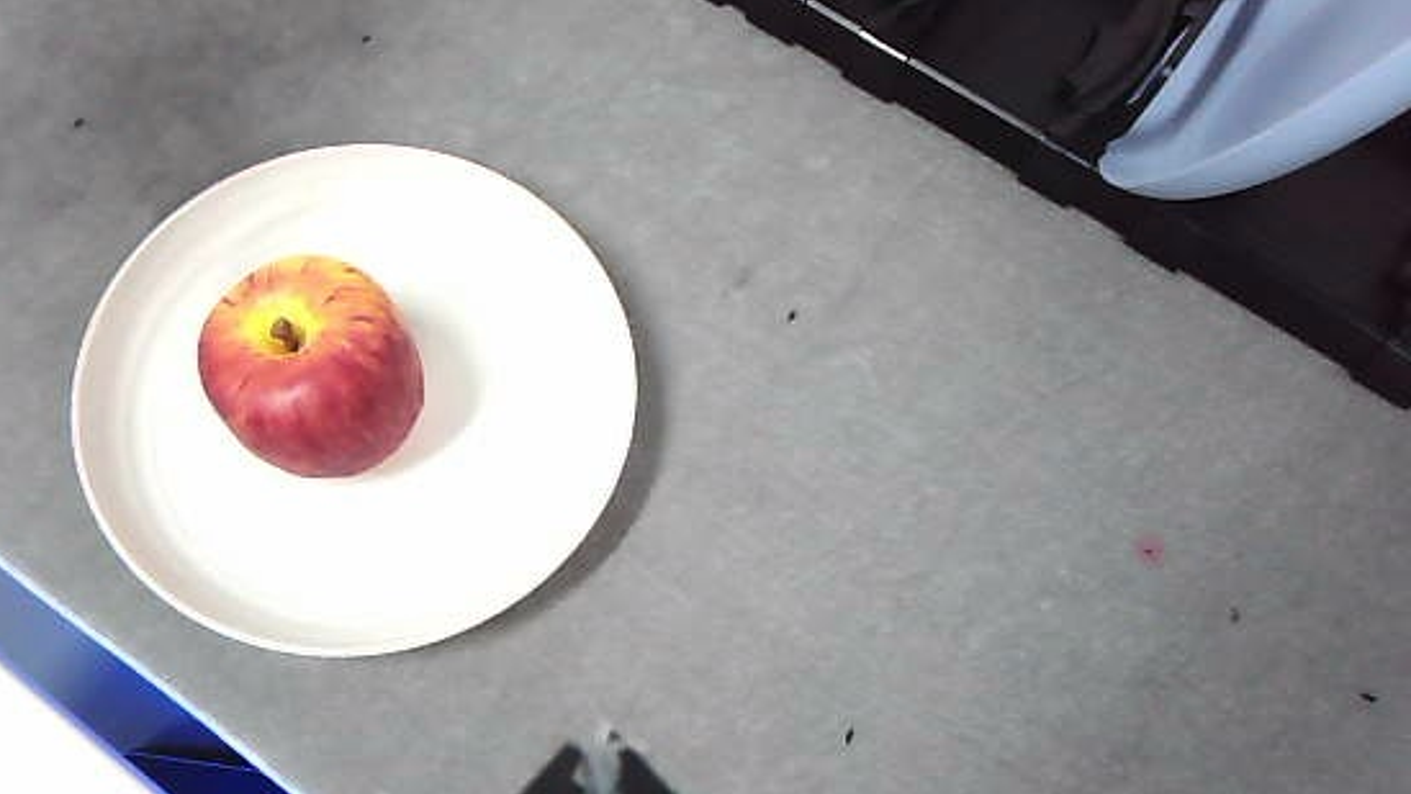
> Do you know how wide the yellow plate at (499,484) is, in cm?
20.4 centimetres.
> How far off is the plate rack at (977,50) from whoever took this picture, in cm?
49.1 centimetres.
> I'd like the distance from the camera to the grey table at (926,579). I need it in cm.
42.7 centimetres.
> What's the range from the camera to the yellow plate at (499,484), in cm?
43.0 centimetres.
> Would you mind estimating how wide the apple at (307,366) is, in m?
0.067 metres.
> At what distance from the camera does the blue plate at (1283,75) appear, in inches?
14.2 inches.
